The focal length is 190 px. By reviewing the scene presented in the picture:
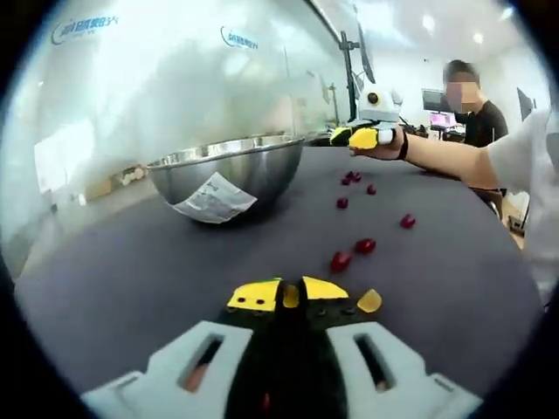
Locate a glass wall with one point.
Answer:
[175, 78]

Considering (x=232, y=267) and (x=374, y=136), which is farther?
(x=374, y=136)

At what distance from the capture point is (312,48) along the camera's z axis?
4.005ft

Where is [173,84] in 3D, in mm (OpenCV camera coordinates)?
(-336, -353, 397)

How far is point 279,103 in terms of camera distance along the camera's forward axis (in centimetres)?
93.7

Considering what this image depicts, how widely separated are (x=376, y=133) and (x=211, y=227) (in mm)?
265

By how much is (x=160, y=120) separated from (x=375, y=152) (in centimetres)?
55.4

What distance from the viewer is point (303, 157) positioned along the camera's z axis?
58.6 centimetres

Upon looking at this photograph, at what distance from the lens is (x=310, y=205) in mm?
247

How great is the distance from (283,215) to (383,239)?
121 mm

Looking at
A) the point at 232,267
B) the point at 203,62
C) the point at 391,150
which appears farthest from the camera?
the point at 203,62

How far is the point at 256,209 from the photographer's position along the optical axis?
0.624 feet

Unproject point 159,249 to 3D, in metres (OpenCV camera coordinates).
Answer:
(-0.144, 0.055, 0.172)

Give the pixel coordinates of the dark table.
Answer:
(122, 279)

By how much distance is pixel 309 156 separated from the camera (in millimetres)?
603

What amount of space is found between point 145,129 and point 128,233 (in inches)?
12.59

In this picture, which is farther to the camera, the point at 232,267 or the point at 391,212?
the point at 391,212

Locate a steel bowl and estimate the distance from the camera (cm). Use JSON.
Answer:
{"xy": [229, 171], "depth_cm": 14.0}

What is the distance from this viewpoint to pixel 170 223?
0.760ft

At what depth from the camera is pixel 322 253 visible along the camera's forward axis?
0.15 m
